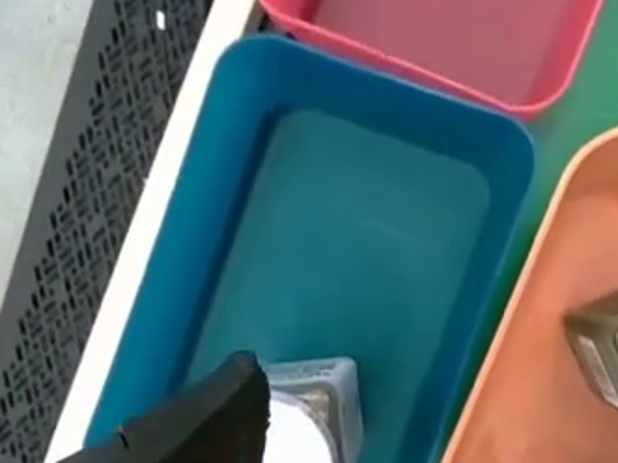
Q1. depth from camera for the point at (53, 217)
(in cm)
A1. Around 60.9 centimetres.

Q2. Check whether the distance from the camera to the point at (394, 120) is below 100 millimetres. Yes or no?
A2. no

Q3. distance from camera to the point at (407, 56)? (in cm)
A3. Approximately 29.2 centimetres.

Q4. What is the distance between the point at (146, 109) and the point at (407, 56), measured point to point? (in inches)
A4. roughly 14.4 inches

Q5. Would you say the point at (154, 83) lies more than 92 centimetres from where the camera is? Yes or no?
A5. no

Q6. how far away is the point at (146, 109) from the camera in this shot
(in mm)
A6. I'd say 598 millimetres.

